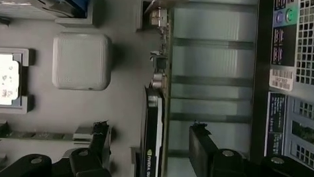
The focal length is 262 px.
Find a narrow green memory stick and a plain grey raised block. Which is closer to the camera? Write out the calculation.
Narrow green memory stick: at (22, 135), depth ~ 25.5 cm
Plain grey raised block: at (82, 60), depth ~ 13.1 cm
Compare the depths: 13.1 < 25.5
Closer: plain grey raised block
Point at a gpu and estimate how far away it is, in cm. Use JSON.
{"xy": [156, 109], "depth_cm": 19.6}
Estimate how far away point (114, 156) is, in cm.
27.4
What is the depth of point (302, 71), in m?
0.213
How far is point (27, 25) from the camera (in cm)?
26.9
